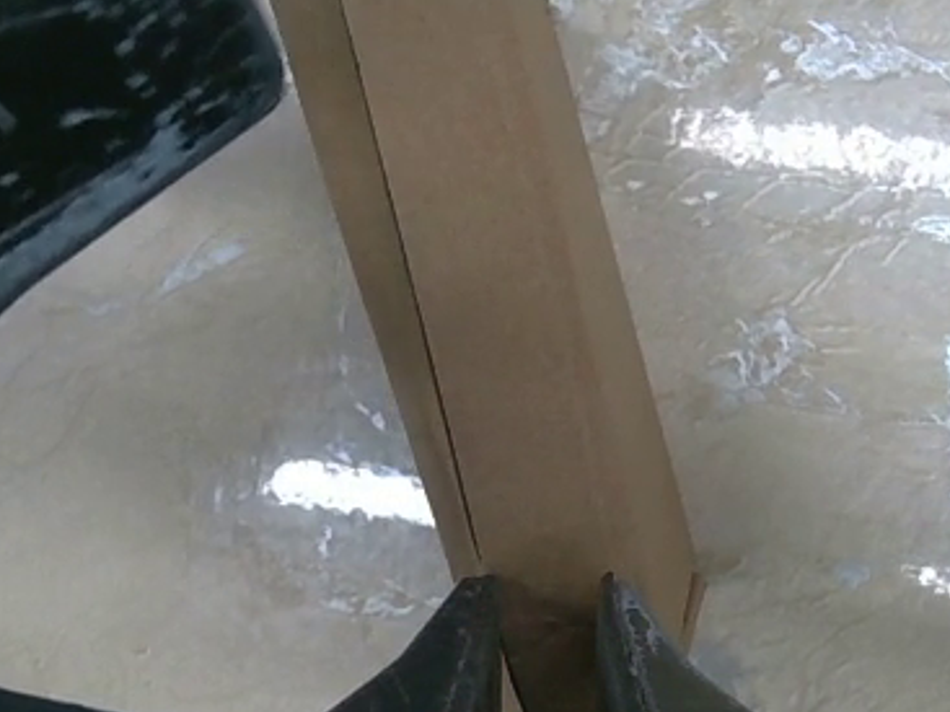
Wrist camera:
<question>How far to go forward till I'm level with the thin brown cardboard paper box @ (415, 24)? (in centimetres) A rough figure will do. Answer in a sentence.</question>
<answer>The approach-axis offset between the TCP and the thin brown cardboard paper box is 5 cm.</answer>
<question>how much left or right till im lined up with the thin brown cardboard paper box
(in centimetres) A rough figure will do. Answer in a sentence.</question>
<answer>Lining my fingers up with the thin brown cardboard paper box takes a sideways move of 2 cm to the left.</answer>
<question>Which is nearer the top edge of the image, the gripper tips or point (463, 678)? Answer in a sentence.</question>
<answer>The gripper tips are closer to the top edge than point (463, 678).</answer>
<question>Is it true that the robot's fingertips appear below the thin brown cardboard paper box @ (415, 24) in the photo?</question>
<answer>Yes.</answer>
